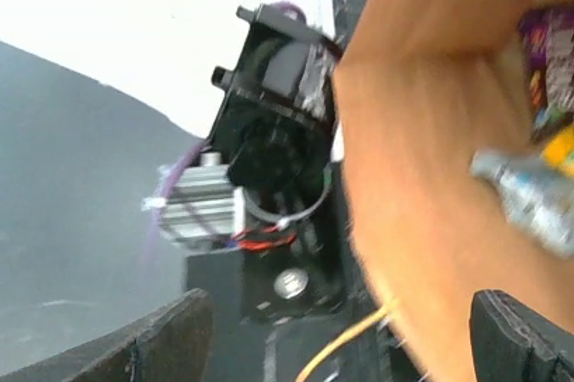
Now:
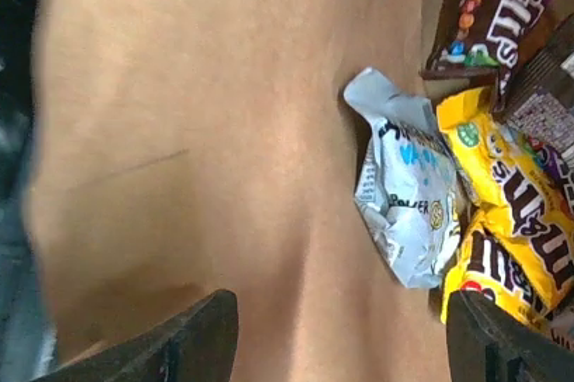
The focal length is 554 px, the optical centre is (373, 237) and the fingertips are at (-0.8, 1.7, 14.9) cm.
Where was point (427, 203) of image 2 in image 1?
[551, 201]
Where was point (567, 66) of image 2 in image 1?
out of view
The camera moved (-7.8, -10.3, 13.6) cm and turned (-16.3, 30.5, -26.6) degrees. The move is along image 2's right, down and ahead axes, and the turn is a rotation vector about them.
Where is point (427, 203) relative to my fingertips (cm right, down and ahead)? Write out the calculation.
In image 1: (551, 201)
Lens distortion: small
Without the rotation = (551, 201) rotated by (16.3, -30.5, 26.6) degrees = (293, 59)
Parallax in y = 59 - 203 = -144 px
Pixels from centre = 59 - 237 = -178 px
Depth = (focal length * move down - pixels from centre * move ahead) / parallax = (554 * (-10.3) - (-178) * 13.6) / (-144) = (-5706.2 - (-2420.8)) / (-144) = -3285.4 / (-144) = 22.8 cm
Right of the camera = (x - centre x) * depth / focal length = (427 - 373) * 22.8 / 554 = 2.2 cm
Down from the camera = (y - centre y) * depth / focal length = (203 - 237) * 22.8 / 554 = -1.4 cm
From the fingertips = (right, down, depth) - fingertips = (2.2, -1.4, 22.8) - (-0.8, 1.7, 14.9) = (3.0, -3.1, 7.9) cm
Between the fingers? no
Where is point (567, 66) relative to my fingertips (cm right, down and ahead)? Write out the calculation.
In image 1: out of view, so can't triangulate
Estimated depth: about 28.4 cm
Right of the camera: about 10.1 cm
Down from the camera: about -8.8 cm
From the fingertips = (right, down, depth) - fingertips = (10.1, -8.8, 28.4) - (-0.8, 1.7, 14.9) = (10.9, -10.5, 13.5) cm
Between the fingers? no
